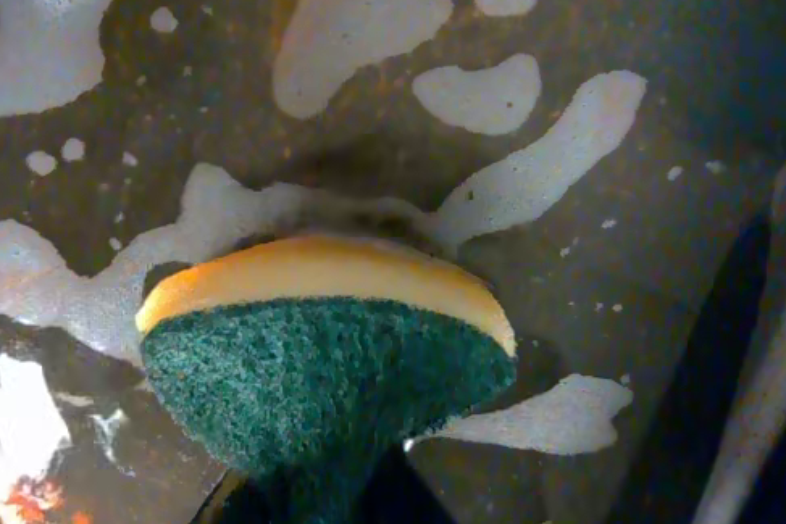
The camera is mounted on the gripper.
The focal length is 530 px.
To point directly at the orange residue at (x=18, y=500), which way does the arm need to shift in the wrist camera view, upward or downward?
Nudge it down.

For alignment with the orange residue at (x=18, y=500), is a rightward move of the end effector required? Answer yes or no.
No.

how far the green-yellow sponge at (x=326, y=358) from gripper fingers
Approximately 1.2in.

